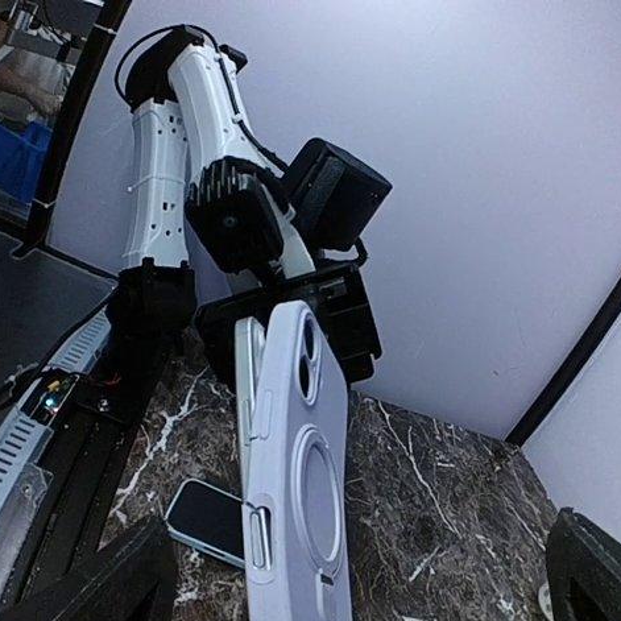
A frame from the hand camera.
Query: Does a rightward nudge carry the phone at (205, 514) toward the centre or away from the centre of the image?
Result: toward the centre
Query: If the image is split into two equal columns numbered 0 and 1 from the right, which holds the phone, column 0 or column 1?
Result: column 1
